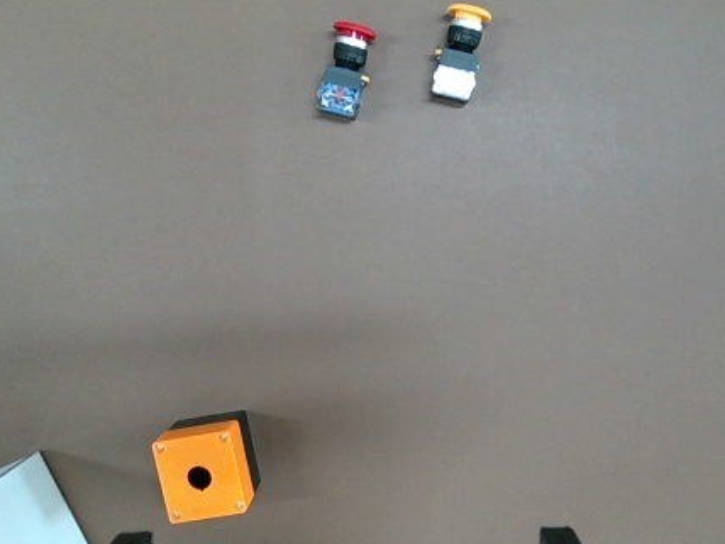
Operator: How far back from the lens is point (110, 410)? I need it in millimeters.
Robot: approx. 646 millimeters
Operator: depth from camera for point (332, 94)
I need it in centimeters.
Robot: approx. 57.6 centimeters
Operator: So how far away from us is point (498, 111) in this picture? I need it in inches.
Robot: approx. 23.5 inches
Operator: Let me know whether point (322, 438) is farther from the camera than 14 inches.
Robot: yep
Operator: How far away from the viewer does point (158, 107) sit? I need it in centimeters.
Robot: approx. 61.4 centimeters
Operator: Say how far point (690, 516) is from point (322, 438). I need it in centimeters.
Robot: approx. 37.3 centimeters
